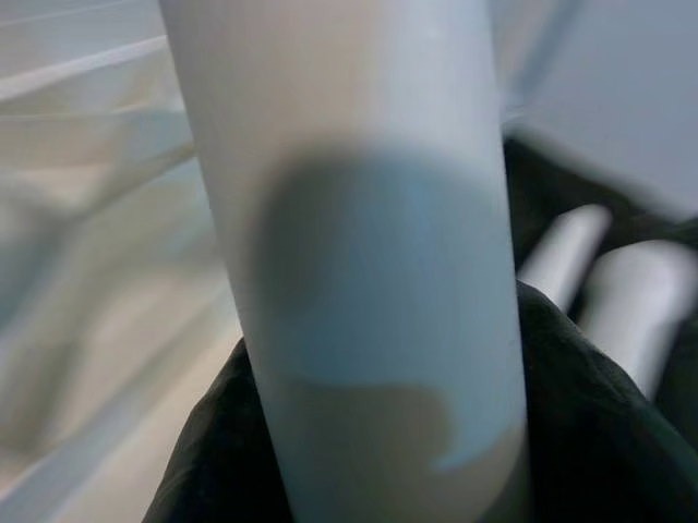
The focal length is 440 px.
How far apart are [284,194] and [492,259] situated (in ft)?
0.097

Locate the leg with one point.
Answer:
(360, 218)

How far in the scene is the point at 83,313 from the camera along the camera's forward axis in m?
0.250

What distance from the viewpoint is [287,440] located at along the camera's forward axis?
0.059 metres

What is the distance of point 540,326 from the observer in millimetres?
66

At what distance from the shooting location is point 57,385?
0.698 feet

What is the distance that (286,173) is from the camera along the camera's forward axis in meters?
0.061

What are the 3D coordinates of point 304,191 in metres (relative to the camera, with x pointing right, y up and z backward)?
(-0.006, 0.009, -0.061)

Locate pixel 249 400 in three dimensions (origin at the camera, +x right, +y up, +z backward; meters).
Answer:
(-0.014, -0.020, -0.062)

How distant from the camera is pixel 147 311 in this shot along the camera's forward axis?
0.266m

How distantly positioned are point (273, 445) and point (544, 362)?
39 mm

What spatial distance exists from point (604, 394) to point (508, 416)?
0.48 inches

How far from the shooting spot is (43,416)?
0.199 meters

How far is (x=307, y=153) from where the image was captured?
0.060 meters
